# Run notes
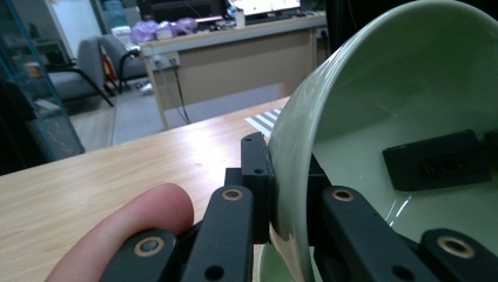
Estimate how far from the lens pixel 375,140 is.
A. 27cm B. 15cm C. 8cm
B
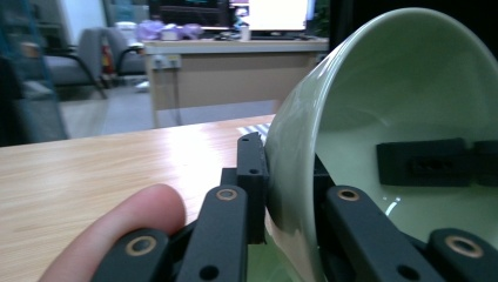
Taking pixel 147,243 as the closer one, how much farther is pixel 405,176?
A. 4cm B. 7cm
B
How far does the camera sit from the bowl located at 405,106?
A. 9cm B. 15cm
B
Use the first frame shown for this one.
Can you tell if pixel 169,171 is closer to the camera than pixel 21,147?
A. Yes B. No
A
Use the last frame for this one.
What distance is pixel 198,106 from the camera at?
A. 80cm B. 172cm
B
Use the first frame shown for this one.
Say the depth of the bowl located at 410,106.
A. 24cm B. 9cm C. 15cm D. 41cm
C
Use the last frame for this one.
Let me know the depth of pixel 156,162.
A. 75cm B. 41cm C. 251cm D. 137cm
B
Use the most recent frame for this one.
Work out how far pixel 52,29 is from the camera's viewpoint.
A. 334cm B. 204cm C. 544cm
A
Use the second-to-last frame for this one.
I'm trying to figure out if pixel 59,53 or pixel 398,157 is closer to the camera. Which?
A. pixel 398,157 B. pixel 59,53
A
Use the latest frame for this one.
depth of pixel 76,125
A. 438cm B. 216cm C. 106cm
B
